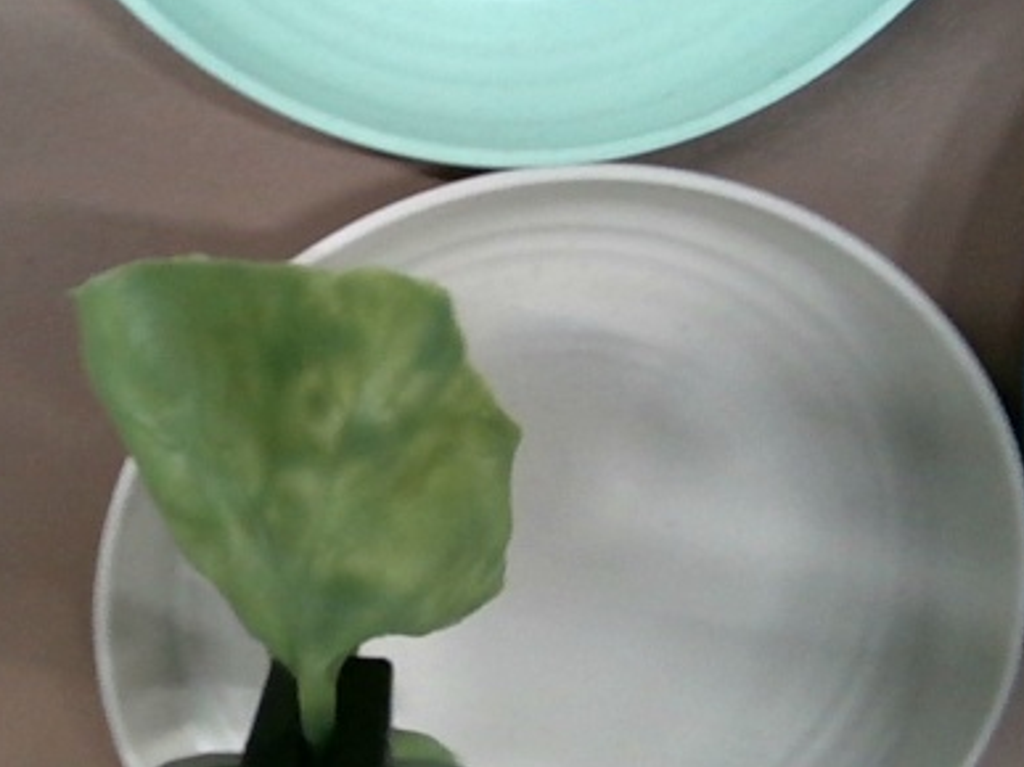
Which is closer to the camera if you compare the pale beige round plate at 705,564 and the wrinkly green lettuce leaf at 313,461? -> The wrinkly green lettuce leaf is the nearer one.
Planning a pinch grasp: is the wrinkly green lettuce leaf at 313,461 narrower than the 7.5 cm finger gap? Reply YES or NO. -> YES.
